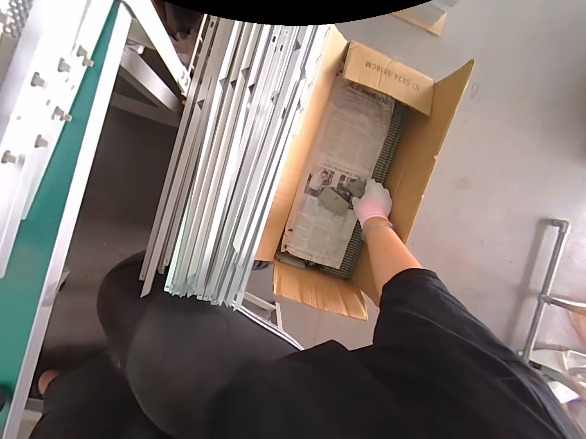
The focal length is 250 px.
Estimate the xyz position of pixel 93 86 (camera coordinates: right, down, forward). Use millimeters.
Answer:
(-180, -121, 227)

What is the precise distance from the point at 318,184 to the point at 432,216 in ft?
3.029

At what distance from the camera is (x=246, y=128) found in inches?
15.38

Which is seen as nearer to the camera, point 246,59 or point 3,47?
point 3,47

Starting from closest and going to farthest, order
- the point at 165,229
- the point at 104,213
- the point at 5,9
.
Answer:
the point at 5,9
the point at 165,229
the point at 104,213

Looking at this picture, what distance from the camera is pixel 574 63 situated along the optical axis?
3.381 ft

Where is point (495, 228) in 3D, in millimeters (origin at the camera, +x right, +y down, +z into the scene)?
(903, 39, 1122)

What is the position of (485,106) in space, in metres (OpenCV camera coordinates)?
(0.803, -0.471, 1.046)

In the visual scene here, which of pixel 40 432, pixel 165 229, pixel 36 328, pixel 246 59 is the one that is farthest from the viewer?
pixel 40 432

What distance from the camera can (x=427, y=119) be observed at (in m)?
0.608

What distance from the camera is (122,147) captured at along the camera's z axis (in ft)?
2.213

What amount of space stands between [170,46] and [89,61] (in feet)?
0.408

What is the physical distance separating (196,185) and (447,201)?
1221 mm

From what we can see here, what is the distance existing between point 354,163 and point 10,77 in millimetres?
646

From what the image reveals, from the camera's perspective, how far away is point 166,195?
420 millimetres

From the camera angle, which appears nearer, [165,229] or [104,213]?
[165,229]

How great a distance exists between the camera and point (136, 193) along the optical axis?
73.1cm

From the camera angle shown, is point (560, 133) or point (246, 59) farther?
point (560, 133)

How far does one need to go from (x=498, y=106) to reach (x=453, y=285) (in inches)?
33.85

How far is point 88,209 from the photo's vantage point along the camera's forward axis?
0.643m

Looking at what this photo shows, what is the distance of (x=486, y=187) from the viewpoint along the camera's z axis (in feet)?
3.290

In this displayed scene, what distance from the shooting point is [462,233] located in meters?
1.212

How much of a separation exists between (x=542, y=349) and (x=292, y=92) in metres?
1.532
